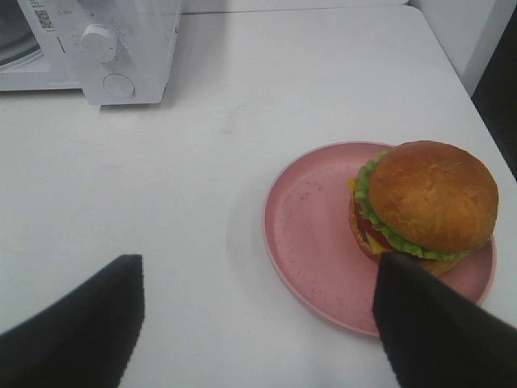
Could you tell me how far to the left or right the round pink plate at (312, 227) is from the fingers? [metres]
0.06 m right
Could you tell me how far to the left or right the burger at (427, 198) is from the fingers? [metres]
0.12 m right
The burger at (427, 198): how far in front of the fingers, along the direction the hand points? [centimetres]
about 16 cm
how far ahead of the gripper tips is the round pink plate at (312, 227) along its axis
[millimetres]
about 251 mm
